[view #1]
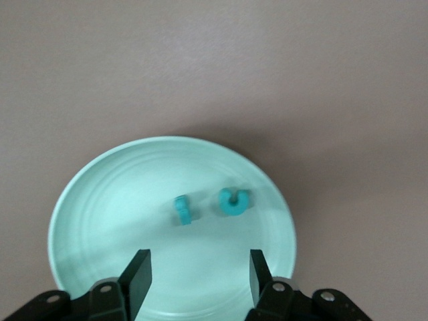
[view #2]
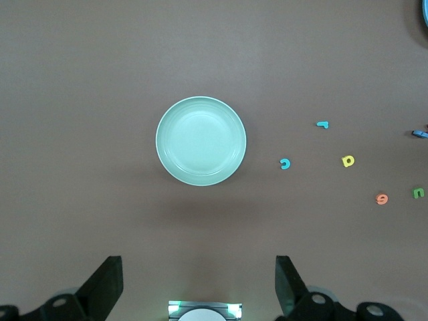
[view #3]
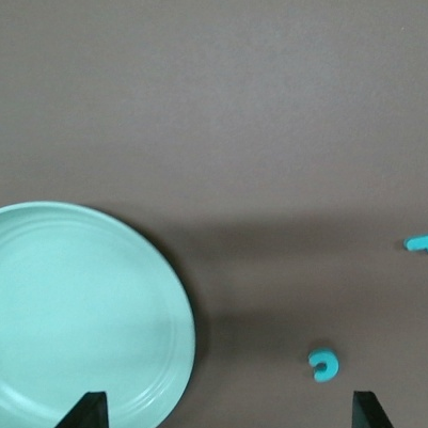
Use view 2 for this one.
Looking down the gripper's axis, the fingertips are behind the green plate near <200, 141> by 0.43 m.
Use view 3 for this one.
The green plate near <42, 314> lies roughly 0.22 m from the fingertips.
